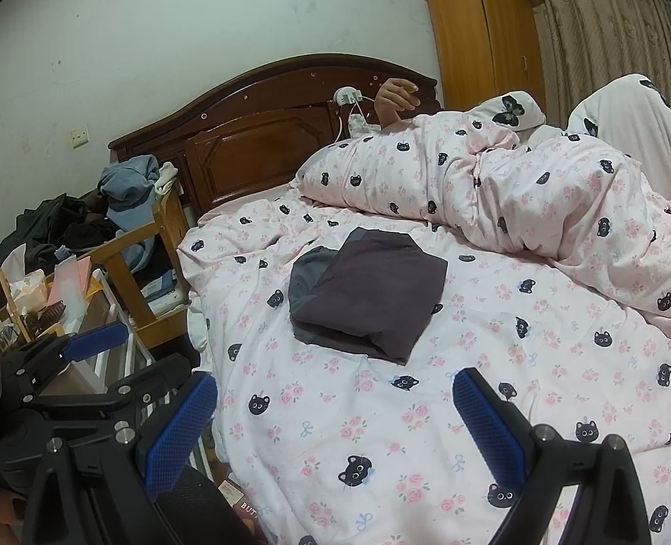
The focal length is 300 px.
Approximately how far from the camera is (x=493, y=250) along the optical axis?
52.1 centimetres

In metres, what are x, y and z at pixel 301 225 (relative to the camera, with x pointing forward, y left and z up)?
(0.721, 0.084, 0.116)

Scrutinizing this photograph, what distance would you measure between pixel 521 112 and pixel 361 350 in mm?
887

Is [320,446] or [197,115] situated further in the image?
[197,115]

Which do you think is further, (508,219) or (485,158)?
(485,158)

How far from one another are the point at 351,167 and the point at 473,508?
2.430ft

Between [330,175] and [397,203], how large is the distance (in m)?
0.208

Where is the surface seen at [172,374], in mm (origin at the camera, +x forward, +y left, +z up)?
(143, 93, -57)

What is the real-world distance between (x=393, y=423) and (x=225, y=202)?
1.188 meters

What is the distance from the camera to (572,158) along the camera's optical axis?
0.360m

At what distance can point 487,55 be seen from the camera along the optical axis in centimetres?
111.8

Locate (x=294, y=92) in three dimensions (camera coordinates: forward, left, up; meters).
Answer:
(1.209, 0.191, 0.858)

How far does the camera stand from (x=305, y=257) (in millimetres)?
501

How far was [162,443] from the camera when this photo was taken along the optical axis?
0.208ft

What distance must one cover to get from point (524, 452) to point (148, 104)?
58.86 inches

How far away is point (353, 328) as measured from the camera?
360 millimetres

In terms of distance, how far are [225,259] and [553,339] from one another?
0.617m

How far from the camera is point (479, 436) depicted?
0.084 meters

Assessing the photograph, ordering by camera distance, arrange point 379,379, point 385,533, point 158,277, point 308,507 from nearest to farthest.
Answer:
1. point 385,533
2. point 308,507
3. point 379,379
4. point 158,277

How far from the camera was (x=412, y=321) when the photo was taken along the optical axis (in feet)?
1.203

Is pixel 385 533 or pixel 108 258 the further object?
pixel 108 258

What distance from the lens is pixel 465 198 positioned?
1.797 ft

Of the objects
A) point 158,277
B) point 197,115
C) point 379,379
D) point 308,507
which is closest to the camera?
point 308,507
